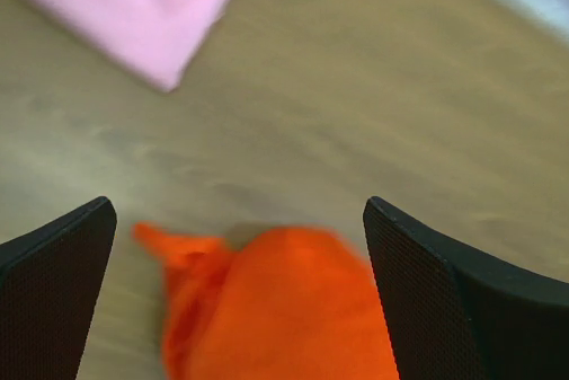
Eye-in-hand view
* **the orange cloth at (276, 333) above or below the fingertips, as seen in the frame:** below
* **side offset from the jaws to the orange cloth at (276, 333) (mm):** 20 right
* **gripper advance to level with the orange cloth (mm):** 10
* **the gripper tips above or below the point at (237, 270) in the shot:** above
